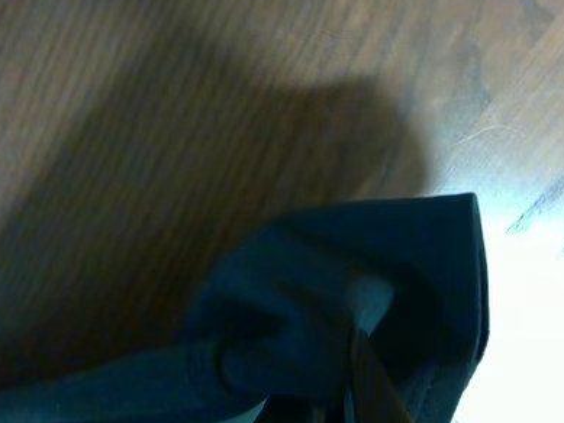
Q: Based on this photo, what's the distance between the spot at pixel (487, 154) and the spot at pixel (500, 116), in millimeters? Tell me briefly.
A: 15 millimetres
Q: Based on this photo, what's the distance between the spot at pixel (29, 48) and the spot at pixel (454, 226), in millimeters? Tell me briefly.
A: 170 millimetres
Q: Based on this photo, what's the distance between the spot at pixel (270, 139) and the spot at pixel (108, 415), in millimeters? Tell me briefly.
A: 130 millimetres
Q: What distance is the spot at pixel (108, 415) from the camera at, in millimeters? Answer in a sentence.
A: That's 203 millimetres.
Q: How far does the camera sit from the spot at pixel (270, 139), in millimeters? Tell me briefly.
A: 184 millimetres, roughly.
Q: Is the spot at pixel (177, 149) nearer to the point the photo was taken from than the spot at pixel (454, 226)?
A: Nope
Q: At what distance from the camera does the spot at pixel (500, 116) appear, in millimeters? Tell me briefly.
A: 172 millimetres, roughly.
